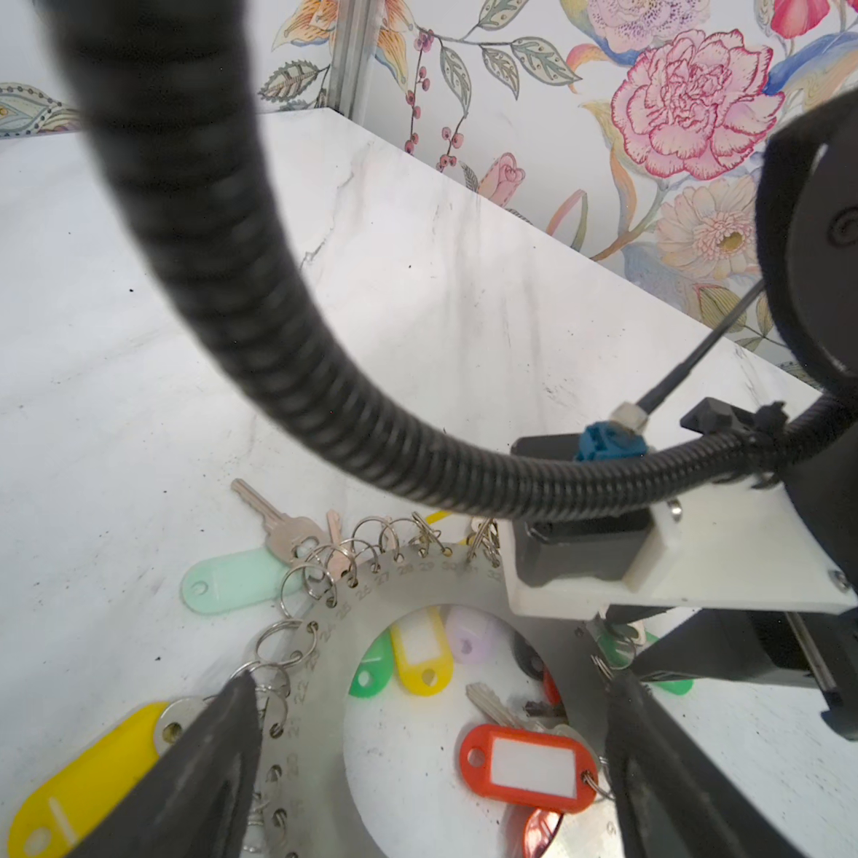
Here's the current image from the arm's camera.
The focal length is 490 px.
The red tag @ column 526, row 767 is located 4.4 inches from the end effector's fingertips.
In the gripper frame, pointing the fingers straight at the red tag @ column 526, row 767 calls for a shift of 1.4 inches right and 3.8 inches down.
